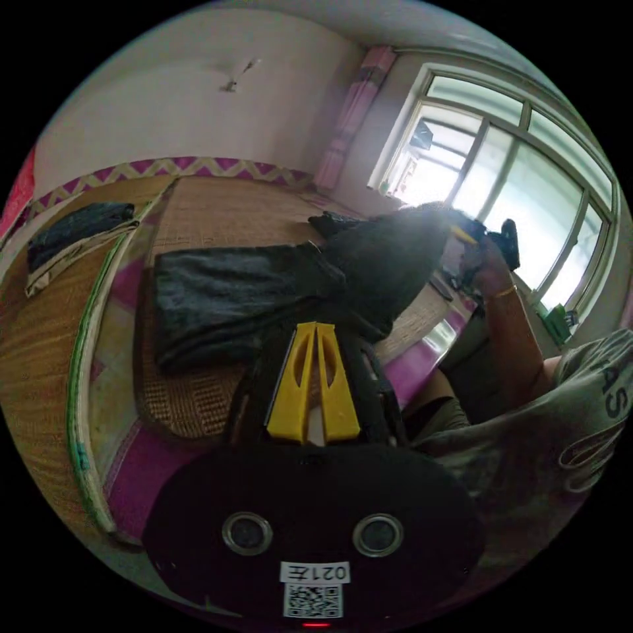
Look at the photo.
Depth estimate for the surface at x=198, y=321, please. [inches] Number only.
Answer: 8.7
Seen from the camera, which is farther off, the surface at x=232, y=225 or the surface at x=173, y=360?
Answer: surface at x=232, y=225
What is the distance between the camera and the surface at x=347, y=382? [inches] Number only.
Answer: 3.2
